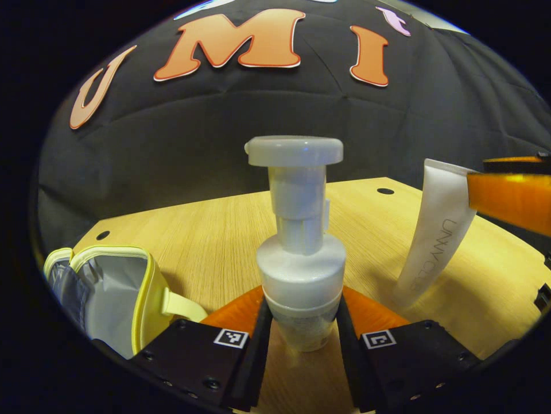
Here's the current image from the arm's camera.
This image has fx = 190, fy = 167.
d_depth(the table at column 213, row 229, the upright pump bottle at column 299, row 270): 29.5 cm.
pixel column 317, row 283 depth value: 7.6 cm.
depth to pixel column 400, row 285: 15.0 cm.
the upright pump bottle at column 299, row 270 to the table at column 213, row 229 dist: 32.9 cm.
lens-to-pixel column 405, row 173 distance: 67.1 cm.
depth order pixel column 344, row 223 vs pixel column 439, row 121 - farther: Pixel column 439, row 121.
